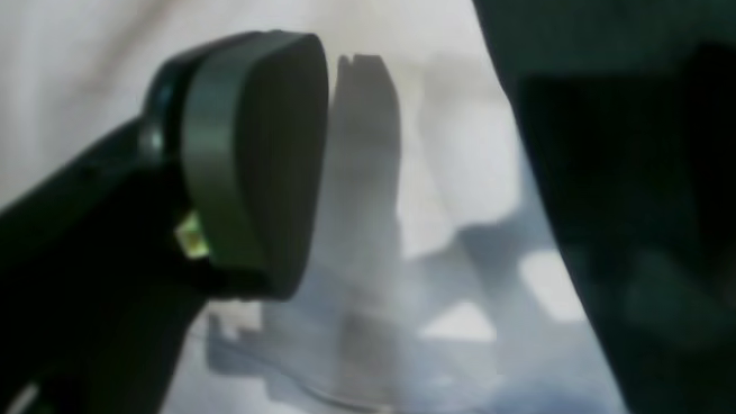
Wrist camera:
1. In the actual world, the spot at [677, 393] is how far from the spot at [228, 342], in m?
approximately 0.113 metres
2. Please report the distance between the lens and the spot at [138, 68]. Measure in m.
approximately 0.163 metres
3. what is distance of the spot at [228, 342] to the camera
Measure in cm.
approximately 17.2 centimetres
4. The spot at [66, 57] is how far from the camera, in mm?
approximately 166 millimetres
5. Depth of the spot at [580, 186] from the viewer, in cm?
approximately 13.7 centimetres
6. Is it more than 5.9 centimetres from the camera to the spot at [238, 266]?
yes
